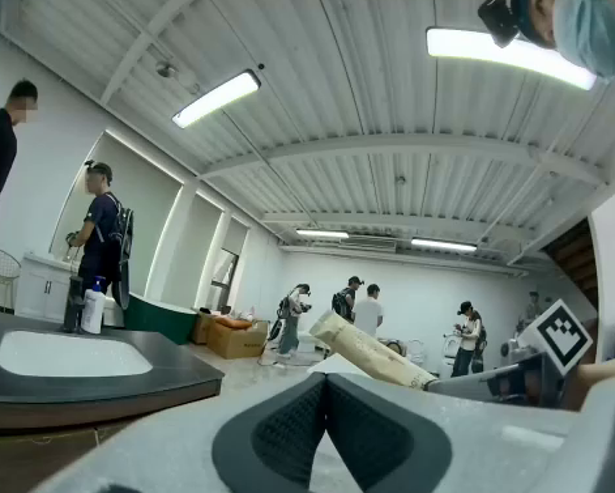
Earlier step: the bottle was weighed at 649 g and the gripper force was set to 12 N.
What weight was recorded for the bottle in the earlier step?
649 g
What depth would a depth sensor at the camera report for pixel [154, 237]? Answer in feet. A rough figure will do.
10ft
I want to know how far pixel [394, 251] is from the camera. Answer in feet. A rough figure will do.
14ft
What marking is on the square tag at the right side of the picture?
a black and white square code
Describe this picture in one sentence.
A wide-angle view past dark gripper fingers shows a large white room with a sink counter, cardboard boxes and several people standing around, some wearing backpacks and head-mounted gear.
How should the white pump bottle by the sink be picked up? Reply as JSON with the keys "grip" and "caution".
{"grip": "hold it around the body and keep it upright", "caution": "avoid pressing the pump on top"}
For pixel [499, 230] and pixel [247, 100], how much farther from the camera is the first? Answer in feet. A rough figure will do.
2ft
